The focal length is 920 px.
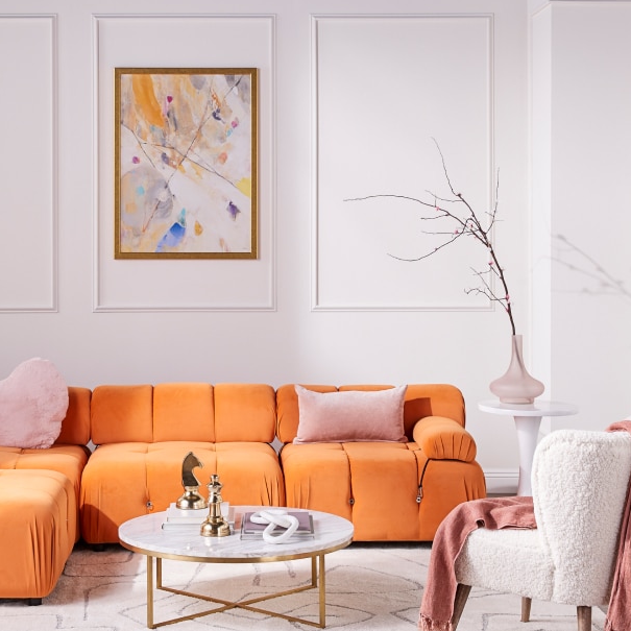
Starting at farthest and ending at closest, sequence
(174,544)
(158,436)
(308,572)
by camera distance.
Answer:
(158,436) → (308,572) → (174,544)

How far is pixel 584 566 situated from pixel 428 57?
3628mm

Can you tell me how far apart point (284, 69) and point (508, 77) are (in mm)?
1363

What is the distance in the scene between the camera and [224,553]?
3.04 m

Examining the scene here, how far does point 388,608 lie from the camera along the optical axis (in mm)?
3426

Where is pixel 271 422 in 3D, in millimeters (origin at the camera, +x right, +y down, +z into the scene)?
(-235, 575, 4914)

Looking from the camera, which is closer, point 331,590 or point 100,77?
point 331,590

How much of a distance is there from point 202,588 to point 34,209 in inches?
111

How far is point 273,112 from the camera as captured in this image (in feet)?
18.1

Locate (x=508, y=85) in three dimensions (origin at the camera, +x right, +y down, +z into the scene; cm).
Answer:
(117, -140, 558)

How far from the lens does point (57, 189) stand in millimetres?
5473

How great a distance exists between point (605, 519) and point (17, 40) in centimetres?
439

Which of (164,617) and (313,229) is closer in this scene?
(164,617)

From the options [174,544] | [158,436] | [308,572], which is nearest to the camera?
[174,544]

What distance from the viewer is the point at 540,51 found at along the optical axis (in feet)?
17.8

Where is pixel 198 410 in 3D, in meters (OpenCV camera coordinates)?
(-0.62, 0.51, 4.89)

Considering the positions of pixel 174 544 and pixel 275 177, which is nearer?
pixel 174 544

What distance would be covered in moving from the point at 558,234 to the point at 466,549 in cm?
281

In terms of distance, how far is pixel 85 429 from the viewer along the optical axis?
4859 mm

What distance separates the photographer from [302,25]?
5.53m

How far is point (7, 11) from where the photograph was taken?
5429 millimetres

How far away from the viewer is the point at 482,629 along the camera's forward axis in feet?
10.5

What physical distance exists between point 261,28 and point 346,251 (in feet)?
4.72
